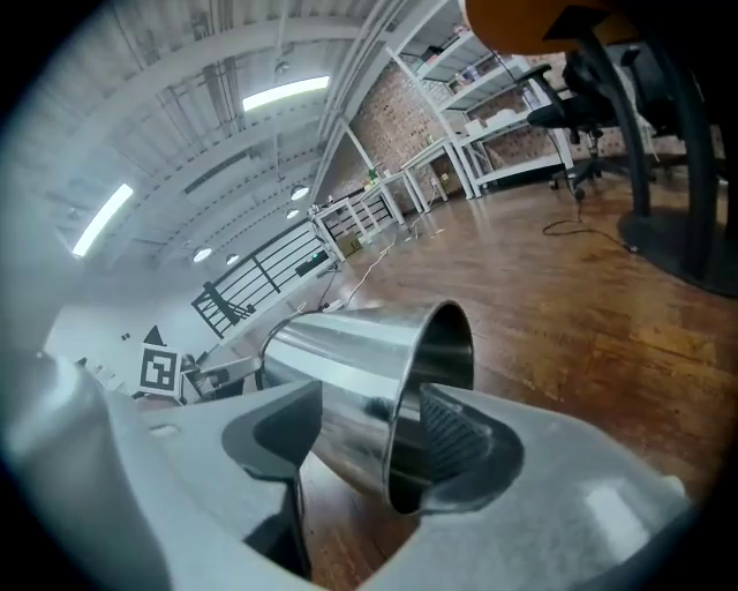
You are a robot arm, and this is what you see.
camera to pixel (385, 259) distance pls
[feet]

4.3 feet from the camera.

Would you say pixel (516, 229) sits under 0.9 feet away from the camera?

nope

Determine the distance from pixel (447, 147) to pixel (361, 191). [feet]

Close to 7.1 feet.

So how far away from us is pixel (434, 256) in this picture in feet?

Close to 2.9 feet.

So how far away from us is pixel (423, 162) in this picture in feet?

The camera is 6.2 feet from pixel (423, 162).

